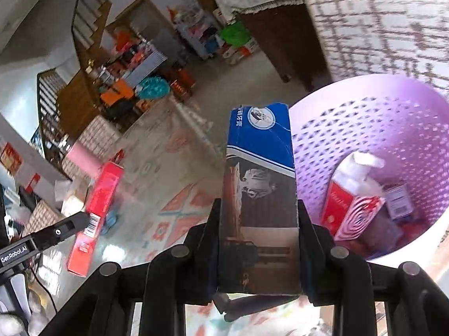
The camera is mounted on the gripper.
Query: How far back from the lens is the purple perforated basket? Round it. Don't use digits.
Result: twenty-six centimetres
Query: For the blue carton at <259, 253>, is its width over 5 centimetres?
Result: no
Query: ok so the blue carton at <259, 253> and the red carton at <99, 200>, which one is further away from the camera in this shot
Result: the red carton
